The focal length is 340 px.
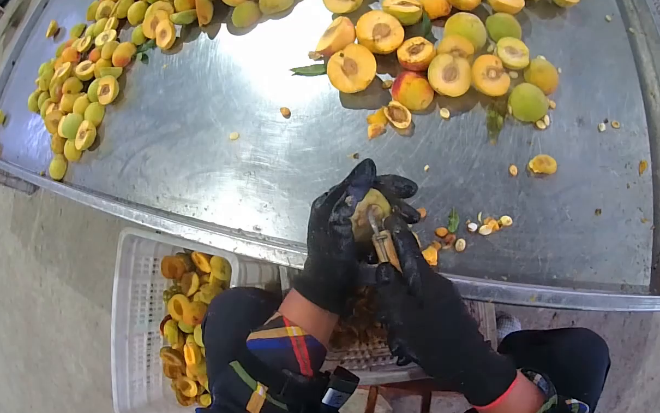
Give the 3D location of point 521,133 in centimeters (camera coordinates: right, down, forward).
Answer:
(26.9, -10.0, 40.7)

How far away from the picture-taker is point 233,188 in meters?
0.489

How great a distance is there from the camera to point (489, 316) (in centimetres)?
48.9

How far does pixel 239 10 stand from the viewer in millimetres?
545

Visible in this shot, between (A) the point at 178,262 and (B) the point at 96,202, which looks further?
(A) the point at 178,262

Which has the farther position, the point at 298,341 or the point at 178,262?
the point at 178,262

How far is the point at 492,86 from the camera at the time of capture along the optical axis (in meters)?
0.403

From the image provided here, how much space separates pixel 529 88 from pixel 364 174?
0.294 metres

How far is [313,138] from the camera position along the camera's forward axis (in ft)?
1.557

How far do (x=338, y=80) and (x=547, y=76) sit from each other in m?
0.314

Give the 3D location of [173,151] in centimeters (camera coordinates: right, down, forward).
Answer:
(-27.5, -9.1, 53.5)

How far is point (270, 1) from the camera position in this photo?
0.518 m

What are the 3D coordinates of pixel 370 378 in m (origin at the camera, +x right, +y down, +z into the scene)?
(0.064, 0.292, 0.511)

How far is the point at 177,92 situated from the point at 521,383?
0.669m

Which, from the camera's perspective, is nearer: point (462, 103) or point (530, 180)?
point (530, 180)

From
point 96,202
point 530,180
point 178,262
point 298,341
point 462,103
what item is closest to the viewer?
point 298,341

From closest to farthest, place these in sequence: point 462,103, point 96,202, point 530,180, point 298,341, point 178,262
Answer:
point 298,341 → point 530,180 → point 462,103 → point 96,202 → point 178,262

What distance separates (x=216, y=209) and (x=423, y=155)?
312mm

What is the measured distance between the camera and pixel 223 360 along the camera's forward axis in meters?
0.319

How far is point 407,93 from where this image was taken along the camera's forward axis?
1.422ft

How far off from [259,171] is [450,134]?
277mm

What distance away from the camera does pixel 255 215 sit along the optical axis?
1.547 feet

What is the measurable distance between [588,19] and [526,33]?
16.8 centimetres
